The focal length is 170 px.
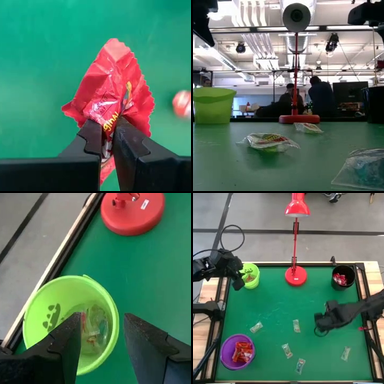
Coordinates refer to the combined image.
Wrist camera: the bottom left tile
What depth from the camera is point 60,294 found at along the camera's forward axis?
32.0cm

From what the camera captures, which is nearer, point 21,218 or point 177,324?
point 177,324

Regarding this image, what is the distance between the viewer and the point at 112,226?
1.318 feet

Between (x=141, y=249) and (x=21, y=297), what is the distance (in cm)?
121.8

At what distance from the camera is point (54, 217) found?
1.55 meters

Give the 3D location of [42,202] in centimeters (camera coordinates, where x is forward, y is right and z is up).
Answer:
(164.7, -51.5, 83.9)

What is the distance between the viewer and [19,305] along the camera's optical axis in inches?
53.02

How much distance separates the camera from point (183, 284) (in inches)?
13.88

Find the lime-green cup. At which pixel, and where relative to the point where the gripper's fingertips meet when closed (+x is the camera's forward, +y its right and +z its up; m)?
(39, 312), offset (0.191, -0.105, -0.023)

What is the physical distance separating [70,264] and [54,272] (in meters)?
0.04

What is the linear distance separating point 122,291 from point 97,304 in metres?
0.06

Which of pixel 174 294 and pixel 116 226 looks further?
pixel 116 226

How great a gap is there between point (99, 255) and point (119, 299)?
11.8 cm

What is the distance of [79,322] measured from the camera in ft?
0.30

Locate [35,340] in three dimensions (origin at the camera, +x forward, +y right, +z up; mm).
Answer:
(277, -99, -86)

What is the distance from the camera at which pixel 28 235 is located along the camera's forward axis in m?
1.55

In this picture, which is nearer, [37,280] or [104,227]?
[104,227]

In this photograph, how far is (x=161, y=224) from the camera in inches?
15.83
